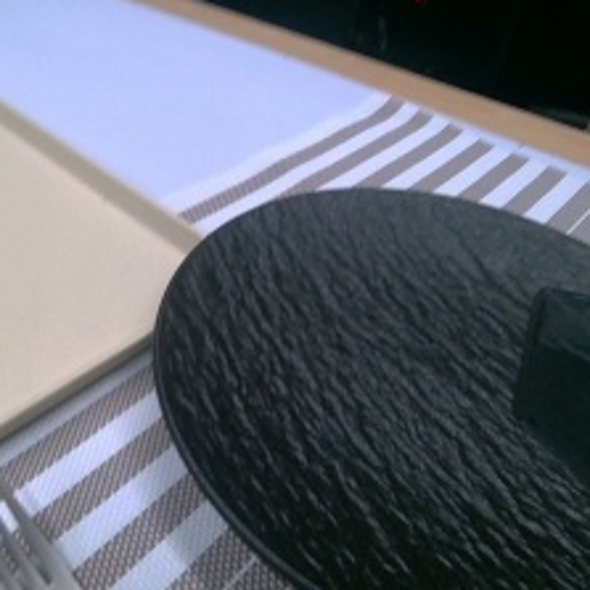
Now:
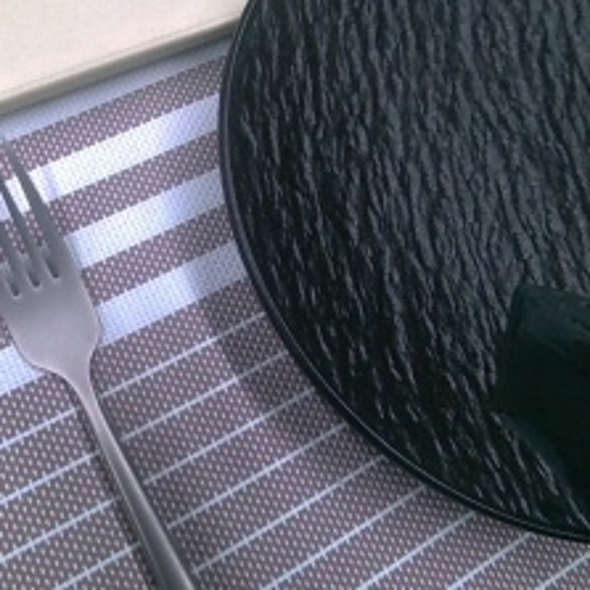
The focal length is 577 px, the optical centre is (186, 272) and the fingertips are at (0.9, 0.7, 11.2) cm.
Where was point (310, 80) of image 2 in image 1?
[223, 354]
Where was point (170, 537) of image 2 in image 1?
out of view
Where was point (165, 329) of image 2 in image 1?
out of view
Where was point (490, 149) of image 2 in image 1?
[383, 363]
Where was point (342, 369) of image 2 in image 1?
[336, 575]
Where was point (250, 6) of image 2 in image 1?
[159, 318]
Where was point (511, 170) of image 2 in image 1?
[407, 372]
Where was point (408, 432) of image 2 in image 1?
out of view
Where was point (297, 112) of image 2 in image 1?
[220, 379]
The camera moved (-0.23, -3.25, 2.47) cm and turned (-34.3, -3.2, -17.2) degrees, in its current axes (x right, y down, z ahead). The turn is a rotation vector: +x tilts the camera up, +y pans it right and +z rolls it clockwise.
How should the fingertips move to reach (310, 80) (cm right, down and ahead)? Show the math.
In image 1: (223, 354)
Lens distortion: small
Corrected for the turn = (223, 354) rotated by (34.3, 3.2, 17.2) degrees = (289, 8)
Disparity in y = 8 - 80 = -72 px
Pixels from centre = 8 - 272 = -264 px
Depth = (focal length × move down - pixels from centre × move ahead) / disparity = (577 × (-3.25) - (-264) × 2.47) / (-72) = (-1875.25 - (-652.08)) / (-72) = -1223.17 / (-72) = 17.0 cm
Right of the camera = (x - centre x) × depth / focal length = (310 - 186) × 17.0 / 577 = 3.7 cm
Down from the camera = (y - centre y) × depth / focal length = (80 - 272) × 17.0 / 577 = -5.7 cm
From the fingertips = (right, down, depth) - fingertips = (3.7, -5.7, 17.0) - (0.9, 0.7, 11.2) = (2.8, -6.4, 5.8) cm
Would the fingertips close on that exact spot? no
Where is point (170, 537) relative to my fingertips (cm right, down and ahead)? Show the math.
In image 1: out of view, so can't triangulate
Estimated depth ≈ 14.8 cm
Right of the camera = (x - centre x) × depth / focal length = (170 - 186) × 14.8 / 577 = -0.4 cm
Down from the camera = (y - centre y) × depth / focal length = (537 - 272) × 14.8 / 577 = 6.8 cm
From the fingertips = (right, down, depth) - fingertips = (-0.4, 6.8, 14.8) - (0.9, 0.7, 11.2) = (-1.3, 6.1, 3.6) cm
Would the fingertips close on that exact spot? no
